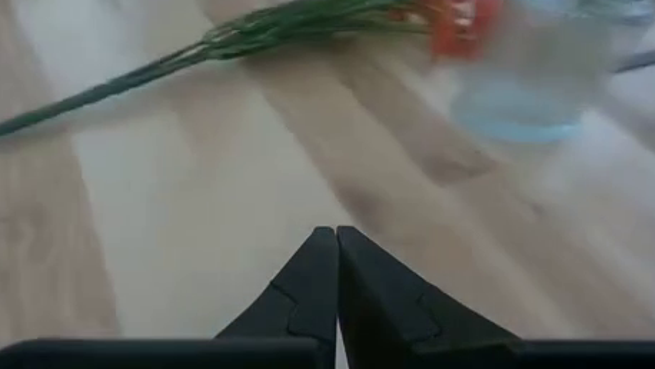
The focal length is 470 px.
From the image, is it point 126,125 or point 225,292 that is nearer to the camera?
point 225,292

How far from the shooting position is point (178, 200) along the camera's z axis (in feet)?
0.548

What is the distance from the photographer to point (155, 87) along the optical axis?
20.9cm

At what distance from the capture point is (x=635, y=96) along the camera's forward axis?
0.950 ft

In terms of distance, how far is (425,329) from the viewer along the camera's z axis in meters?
0.063

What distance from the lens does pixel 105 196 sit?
161 millimetres

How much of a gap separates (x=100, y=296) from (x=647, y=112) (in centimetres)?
29.8

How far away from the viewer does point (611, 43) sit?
200 millimetres

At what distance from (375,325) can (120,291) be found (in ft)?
0.317

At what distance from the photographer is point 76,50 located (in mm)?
217

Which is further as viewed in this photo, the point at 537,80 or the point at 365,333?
the point at 537,80

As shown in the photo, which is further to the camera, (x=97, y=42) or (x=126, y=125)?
(x=97, y=42)

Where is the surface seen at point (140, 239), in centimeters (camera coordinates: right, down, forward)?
(-6.3, 1.9, 15.3)

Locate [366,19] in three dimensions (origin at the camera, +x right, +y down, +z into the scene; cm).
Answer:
(2.1, -9.2, 25.7)

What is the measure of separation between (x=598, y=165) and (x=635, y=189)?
0.060 feet

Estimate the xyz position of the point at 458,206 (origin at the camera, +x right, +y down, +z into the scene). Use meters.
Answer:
(0.052, 0.009, 0.194)

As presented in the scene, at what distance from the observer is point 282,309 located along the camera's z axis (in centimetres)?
6.7

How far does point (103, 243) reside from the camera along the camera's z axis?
0.488 feet

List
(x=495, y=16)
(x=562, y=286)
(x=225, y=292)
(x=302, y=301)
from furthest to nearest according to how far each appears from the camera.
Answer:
(x=495, y=16) → (x=562, y=286) → (x=225, y=292) → (x=302, y=301)

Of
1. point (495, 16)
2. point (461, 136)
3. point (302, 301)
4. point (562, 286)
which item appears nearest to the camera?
point (302, 301)

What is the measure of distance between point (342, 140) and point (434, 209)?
0.050 meters

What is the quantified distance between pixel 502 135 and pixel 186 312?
0.169 m

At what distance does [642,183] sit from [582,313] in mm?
95
